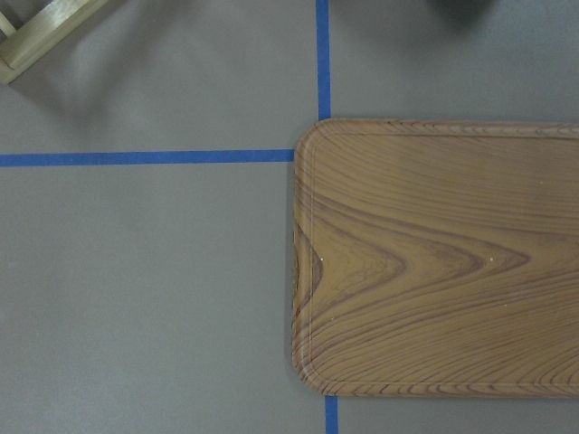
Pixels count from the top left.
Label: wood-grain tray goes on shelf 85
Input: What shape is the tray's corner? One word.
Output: Rounded
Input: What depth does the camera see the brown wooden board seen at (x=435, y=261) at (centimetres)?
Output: 32.2cm or so.
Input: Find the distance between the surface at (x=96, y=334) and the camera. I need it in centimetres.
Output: 33.0cm or so.
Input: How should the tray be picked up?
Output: Grip its rim and keep level
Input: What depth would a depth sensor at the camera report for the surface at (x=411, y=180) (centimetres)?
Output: 32.6cm from the camera.
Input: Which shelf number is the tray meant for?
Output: The tray is meant for shelf 85.
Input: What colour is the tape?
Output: Blue
